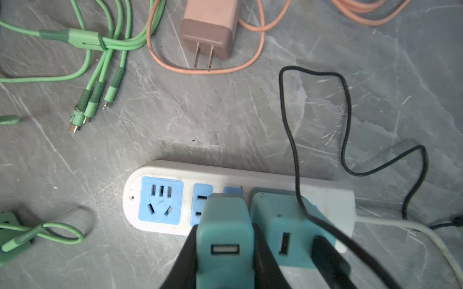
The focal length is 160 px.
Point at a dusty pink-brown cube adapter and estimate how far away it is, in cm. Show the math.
Pixel: (209, 23)
Endpoints: (181, 28), (234, 36)
Span in the image = √((234 - 181)² + (36 - 28)²) = 54 px
True span ≈ 4.3 cm
Depth = focal length × true span / span in the image = 160 × 4.3 / 54 = 12.7 cm
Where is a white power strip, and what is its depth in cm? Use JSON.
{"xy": [333, 199], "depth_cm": 13.3}
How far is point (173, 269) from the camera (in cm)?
6.4
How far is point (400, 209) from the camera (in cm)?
16.5
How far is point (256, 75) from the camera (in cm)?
15.8
